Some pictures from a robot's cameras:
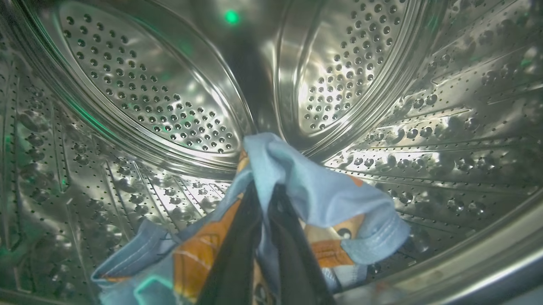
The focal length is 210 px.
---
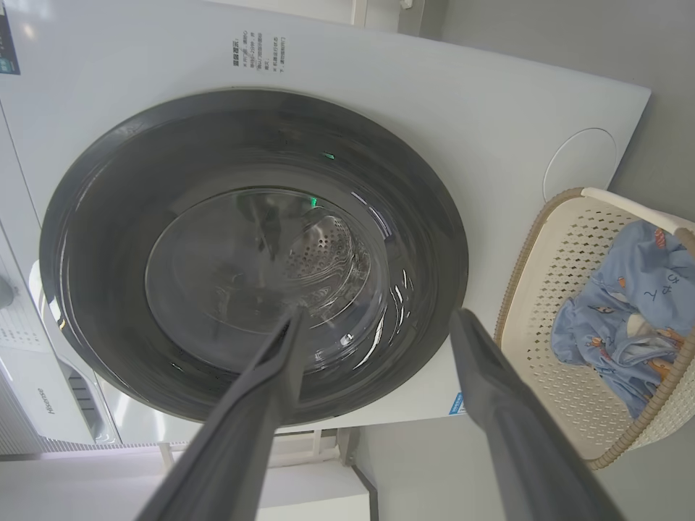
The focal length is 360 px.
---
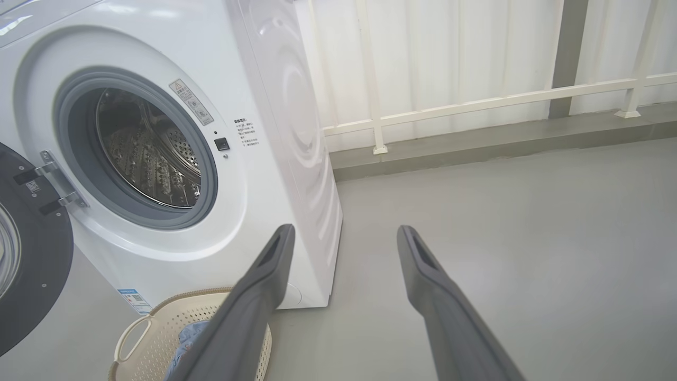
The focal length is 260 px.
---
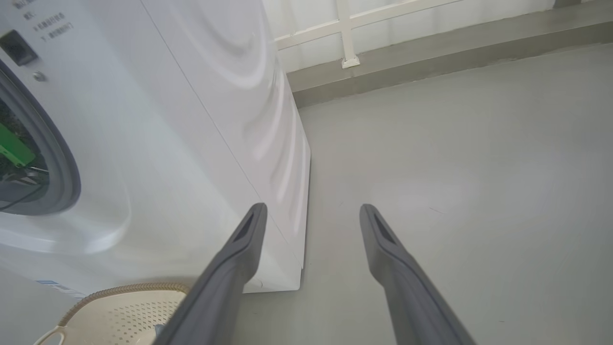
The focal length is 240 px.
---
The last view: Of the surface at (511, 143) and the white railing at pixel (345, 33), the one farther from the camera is the white railing at pixel (345, 33).
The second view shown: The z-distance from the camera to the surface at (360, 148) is 34.9 centimetres.
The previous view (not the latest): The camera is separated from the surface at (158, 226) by 59.1 centimetres.
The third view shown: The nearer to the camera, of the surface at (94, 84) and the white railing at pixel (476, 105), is the surface at (94, 84).
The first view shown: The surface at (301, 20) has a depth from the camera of 23.8 centimetres.
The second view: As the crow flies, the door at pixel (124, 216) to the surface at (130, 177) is 4.6 centimetres.
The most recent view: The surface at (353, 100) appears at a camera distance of 93.2 centimetres.
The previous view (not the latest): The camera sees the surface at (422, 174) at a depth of 121.8 centimetres.
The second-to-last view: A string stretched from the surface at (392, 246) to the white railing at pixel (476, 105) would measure 87.0 centimetres.
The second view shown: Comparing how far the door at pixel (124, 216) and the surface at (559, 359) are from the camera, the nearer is the door at pixel (124, 216).
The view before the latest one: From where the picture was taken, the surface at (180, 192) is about 66.1 centimetres away.
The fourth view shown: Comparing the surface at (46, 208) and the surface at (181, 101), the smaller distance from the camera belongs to the surface at (181, 101).
